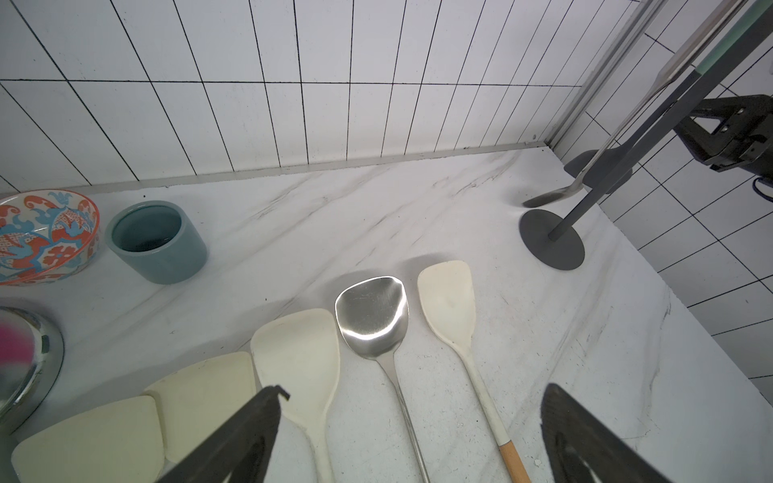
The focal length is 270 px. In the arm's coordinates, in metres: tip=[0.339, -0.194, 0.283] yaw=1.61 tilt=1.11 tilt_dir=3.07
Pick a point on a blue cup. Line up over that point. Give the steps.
Blue cup: pixel (151, 235)
Where the gripper would land: (345, 435)
Offset right in the picture ~ -0.269 m
Offset up in the picture ~ 0.194 m
Picture right, in the arm's axes = (cos(yaw), sin(yaw)) = (cos(1.61), sin(1.61)) = (-0.039, 0.999)
Picture up, in the arm's axes = (-sin(yaw), cos(yaw)) = (-0.999, -0.039)
Move = offset right * picture right + offset up * picture up = -0.269 * (-0.039, 0.999) + 0.194 * (-0.999, -0.039) = (-0.183, -0.276) m
Goal = tip + move = (0.339, -0.194) + (-0.183, -0.276) = (0.156, -0.470) m
Distance to move = sqrt((-0.183)**2 + (-0.276)**2) = 0.331 m
Already lined up (within 0.02 m)? 0.331 >= 0.02, so no
